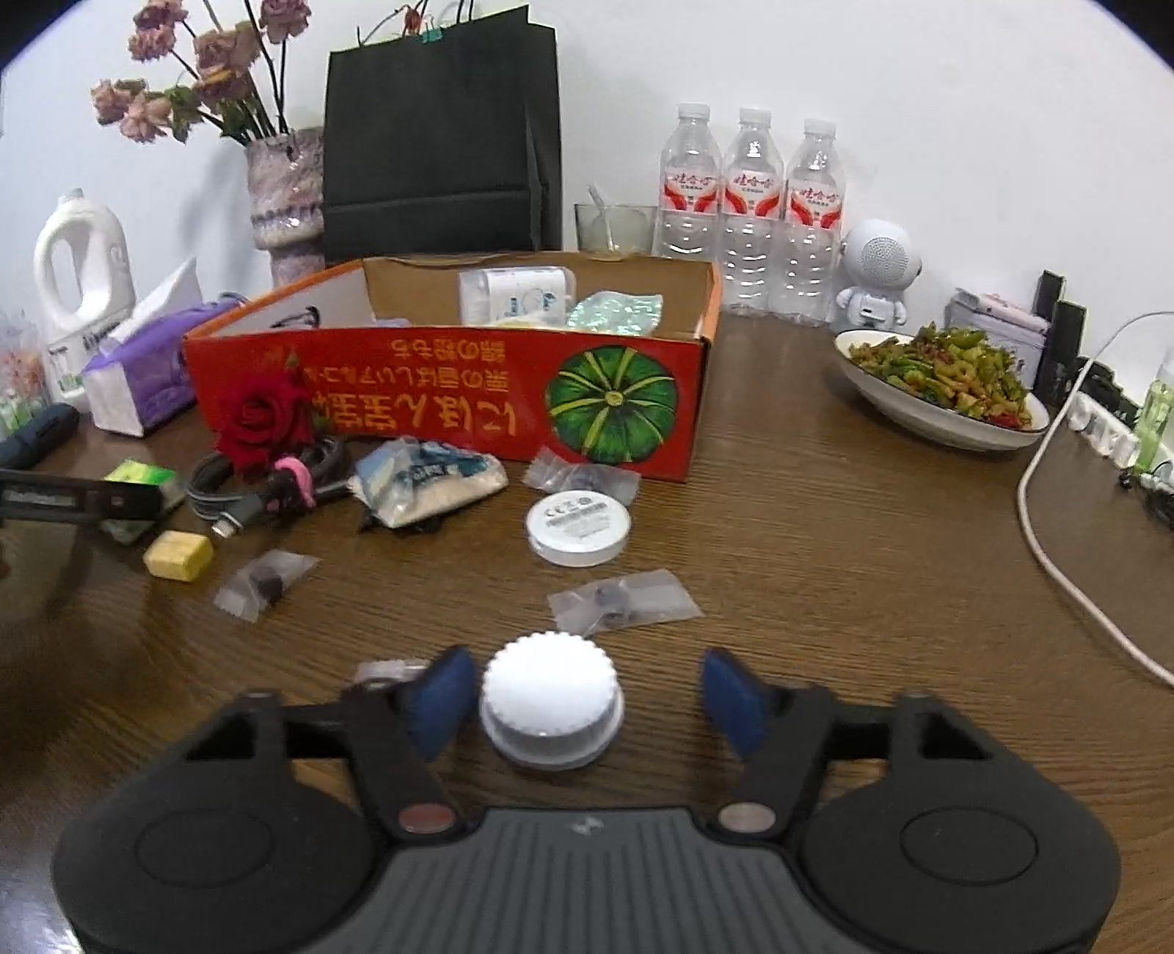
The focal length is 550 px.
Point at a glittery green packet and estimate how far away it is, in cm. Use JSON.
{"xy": [613, 312], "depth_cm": 33.6}
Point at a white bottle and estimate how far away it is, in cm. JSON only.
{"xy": [690, 160], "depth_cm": 44.5}
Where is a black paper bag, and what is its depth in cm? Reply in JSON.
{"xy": [442, 147], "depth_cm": 43.3}
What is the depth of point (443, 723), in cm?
10.5
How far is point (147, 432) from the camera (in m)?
0.320
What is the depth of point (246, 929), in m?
0.033
